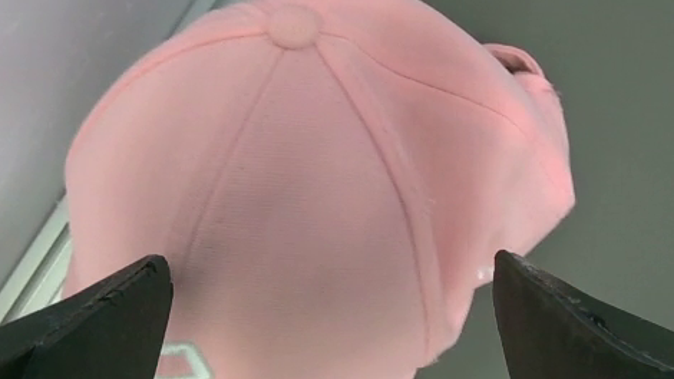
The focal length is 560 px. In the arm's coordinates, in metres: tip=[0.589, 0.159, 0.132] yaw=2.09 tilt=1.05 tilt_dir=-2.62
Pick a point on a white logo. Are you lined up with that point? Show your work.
White logo: at (201, 375)
Going straight down, the gripper lands at: (329, 268)
Offset right in the image: about -0.033 m
Offset up in the image: about -0.028 m
Image right, in the arm's axes = (cos(yaw), sin(yaw)) = (cos(2.09), sin(2.09)) = (-0.496, 0.868)
Image up, in the arm's axes = (-sin(yaw), cos(yaw)) = (-0.868, -0.496)
Move = offset right * image right + offset up * image up = -0.033 * (-0.496, 0.868) + (-0.028) * (-0.868, -0.496) = (0.041, -0.015) m
Goal = tip + move = (0.589, 0.159) + (0.041, -0.015) = (0.630, 0.144) m
Distance to move = sqrt(0.041^2 + (-0.015)^2) = 0.044 m
Lined up (within 0.02 m)? 0.044 >= 0.02, so no
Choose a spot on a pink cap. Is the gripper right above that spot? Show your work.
Pink cap: at (329, 160)
Going straight down, the gripper lands at: (329, 268)
Offset right in the image: about 0.001 m
Offset up in the image: about 0.027 m
Image right, in the arm's axes = (cos(yaw), sin(yaw)) = (cos(2.09), sin(2.09)) = (-0.496, 0.868)
Image up, in the arm's axes = (-sin(yaw), cos(yaw)) = (-0.868, -0.496)
Move = offset right * image right + offset up * image up = 0.001 * (-0.496, 0.868) + 0.027 * (-0.868, -0.496) = (-0.024, -0.013) m
Goal = tip + move = (0.589, 0.159) + (-0.024, -0.013) = (0.565, 0.146) m
Distance to move = sqrt((-0.024)^2 + (-0.013)^2) = 0.027 m
Lined up (within 0.02 m)? 0.027 >= 0.02, so no
